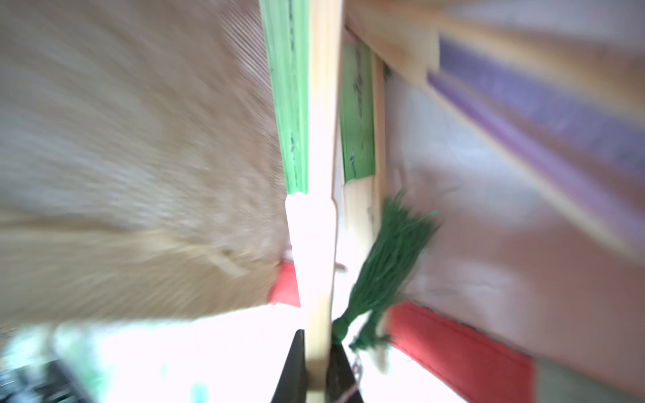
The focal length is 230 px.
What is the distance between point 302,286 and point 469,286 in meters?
0.11

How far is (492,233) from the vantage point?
123mm

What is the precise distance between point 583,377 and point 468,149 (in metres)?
0.11

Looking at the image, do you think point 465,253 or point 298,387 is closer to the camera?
point 298,387

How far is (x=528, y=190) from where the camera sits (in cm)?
11.5

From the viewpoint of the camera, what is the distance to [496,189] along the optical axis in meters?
0.12

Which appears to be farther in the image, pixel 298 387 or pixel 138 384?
pixel 138 384

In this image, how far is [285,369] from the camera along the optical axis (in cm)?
7.1

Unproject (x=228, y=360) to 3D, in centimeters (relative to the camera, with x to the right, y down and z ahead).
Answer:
(-8.2, 13.1, 20.9)

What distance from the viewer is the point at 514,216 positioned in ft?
0.39

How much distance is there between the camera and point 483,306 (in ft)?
0.41

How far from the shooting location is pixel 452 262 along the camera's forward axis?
0.433 feet

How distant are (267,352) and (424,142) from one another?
191 mm

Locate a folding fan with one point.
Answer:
[320,140]

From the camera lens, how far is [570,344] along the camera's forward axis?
108mm

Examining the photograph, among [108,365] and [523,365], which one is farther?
[108,365]

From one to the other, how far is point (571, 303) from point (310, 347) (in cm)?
13.0

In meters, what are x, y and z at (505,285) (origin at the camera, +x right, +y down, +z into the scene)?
(0.101, 0.038, 0.120)
